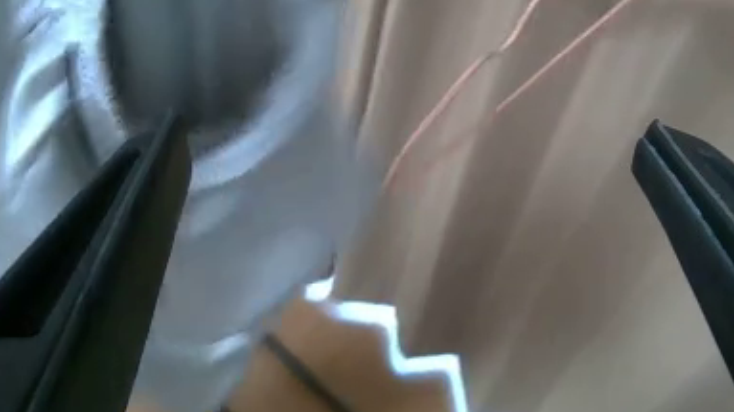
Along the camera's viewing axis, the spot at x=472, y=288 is 1.031 m out.
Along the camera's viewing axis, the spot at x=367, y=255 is 1.160 m out.
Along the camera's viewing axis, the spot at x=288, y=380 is 1.173 m out.
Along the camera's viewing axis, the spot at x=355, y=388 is 1.182 m out.
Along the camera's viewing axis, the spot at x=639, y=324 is 0.849 m out.
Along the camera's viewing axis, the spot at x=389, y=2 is 0.796 m out.
